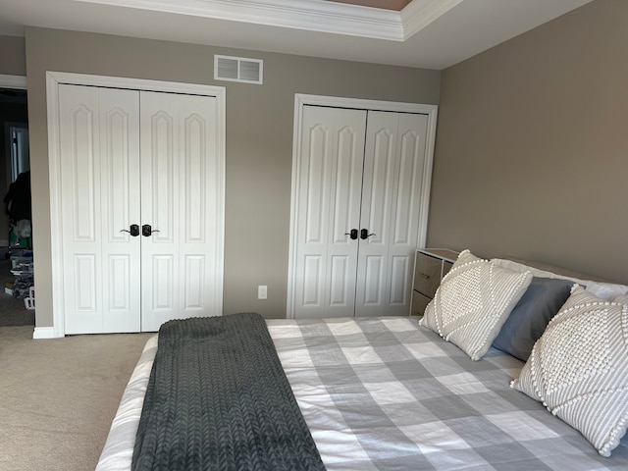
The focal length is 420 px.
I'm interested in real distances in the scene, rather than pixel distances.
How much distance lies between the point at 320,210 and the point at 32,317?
2874 mm

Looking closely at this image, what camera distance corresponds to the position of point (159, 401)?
1390 millimetres

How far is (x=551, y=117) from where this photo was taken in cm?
264

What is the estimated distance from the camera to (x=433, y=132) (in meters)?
3.99

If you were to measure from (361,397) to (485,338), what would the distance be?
0.73 metres

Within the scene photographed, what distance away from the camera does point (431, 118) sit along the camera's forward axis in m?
3.97

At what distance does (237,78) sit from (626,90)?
2678 millimetres

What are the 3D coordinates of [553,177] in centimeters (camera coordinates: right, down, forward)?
(149, -36, 262)

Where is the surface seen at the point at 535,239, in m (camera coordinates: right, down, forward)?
(1.45, 0.03, 2.76)

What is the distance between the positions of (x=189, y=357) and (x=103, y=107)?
2.51m

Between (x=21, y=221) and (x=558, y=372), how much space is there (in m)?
6.85

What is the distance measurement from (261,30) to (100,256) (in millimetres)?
2211

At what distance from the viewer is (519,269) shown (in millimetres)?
2303

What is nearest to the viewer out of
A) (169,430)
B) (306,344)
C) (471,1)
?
(169,430)

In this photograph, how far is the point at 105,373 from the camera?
2910mm

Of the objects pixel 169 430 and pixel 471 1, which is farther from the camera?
pixel 471 1

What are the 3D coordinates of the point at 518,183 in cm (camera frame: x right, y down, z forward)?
(142, -36, 291)

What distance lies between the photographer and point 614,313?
146cm

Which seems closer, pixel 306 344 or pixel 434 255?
pixel 306 344

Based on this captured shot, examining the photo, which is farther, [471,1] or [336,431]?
[471,1]

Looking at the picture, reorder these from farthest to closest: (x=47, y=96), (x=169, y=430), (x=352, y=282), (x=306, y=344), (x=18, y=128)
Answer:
1. (x=18, y=128)
2. (x=352, y=282)
3. (x=47, y=96)
4. (x=306, y=344)
5. (x=169, y=430)

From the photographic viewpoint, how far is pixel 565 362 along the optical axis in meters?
1.50

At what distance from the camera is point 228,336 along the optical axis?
77.3 inches
